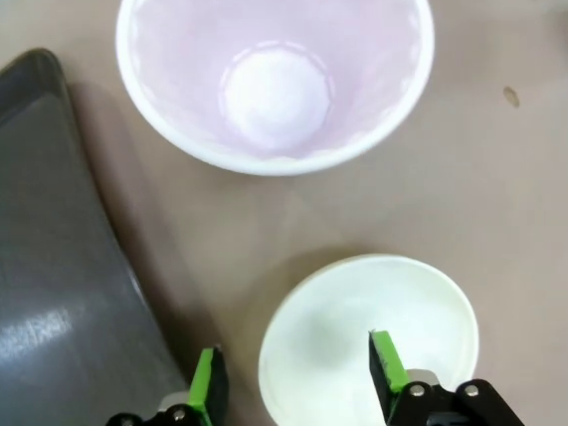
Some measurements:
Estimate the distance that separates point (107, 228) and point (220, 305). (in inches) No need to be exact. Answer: Around 3 inches.
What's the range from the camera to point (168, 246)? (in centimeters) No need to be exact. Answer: 20 centimeters.
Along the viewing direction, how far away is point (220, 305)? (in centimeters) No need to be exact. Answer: About 20 centimeters from the camera.
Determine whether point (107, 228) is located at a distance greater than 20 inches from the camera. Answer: no
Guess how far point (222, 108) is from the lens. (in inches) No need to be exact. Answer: It's roughly 8 inches from the lens.
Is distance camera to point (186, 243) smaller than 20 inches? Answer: yes
